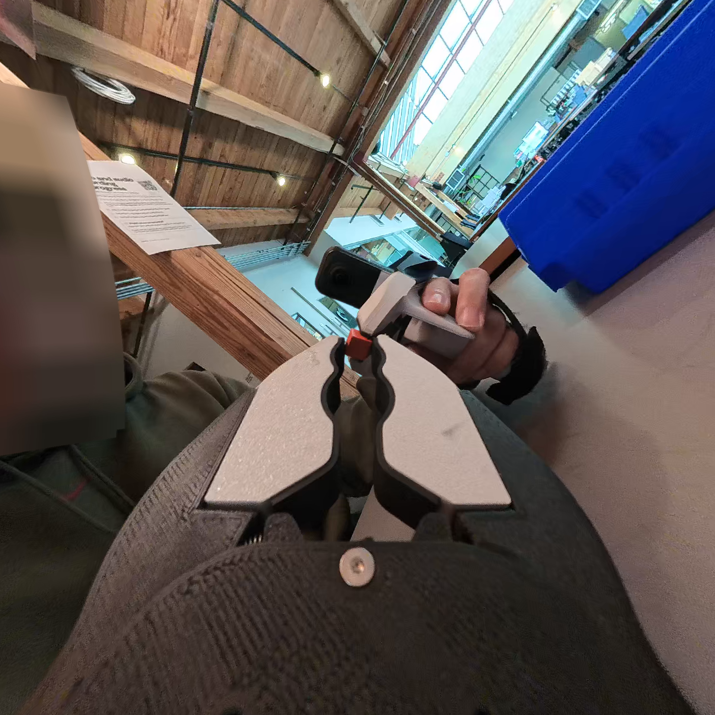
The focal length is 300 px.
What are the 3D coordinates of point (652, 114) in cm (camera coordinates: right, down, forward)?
(18.9, -15.6, 19.2)

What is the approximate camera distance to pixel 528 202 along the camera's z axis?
23.1 centimetres

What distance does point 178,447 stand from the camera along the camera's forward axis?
34.0 cm

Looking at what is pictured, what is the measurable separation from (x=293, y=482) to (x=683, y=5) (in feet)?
12.006

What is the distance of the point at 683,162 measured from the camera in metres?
0.200

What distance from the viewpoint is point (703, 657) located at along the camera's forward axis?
79mm

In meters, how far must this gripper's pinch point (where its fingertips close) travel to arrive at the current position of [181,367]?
4.144

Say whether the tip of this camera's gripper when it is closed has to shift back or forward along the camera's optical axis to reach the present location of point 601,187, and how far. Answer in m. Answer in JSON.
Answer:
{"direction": "forward", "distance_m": 0.072}

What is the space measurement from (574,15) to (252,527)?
23.434 feet

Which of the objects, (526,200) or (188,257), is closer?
(526,200)

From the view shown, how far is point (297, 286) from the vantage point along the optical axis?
196.22 inches

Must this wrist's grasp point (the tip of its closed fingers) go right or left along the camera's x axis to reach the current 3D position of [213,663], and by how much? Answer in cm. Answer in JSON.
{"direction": "left", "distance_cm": 2.0}

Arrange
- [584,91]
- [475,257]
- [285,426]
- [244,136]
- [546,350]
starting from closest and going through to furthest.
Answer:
[285,426] → [546,350] → [475,257] → [244,136] → [584,91]

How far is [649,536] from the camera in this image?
0.352ft

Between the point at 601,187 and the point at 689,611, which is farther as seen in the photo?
the point at 601,187

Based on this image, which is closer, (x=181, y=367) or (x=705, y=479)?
(x=705, y=479)

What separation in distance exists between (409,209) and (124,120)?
373.5 centimetres

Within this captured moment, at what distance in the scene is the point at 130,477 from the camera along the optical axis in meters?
0.301

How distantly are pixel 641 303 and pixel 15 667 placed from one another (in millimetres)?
460

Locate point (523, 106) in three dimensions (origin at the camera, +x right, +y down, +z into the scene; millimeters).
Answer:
(2730, -4137, 4948)

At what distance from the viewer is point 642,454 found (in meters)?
0.130

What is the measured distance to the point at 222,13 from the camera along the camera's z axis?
2.404 metres

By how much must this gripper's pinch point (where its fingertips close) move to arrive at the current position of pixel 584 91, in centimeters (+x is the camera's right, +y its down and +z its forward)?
(305.4, -356.1, 388.5)

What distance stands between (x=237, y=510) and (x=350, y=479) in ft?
1.167

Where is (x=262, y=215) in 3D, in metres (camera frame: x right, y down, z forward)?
(-1.407, -2.107, 4.437)

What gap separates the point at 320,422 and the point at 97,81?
110.00 inches

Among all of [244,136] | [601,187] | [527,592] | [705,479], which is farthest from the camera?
[244,136]
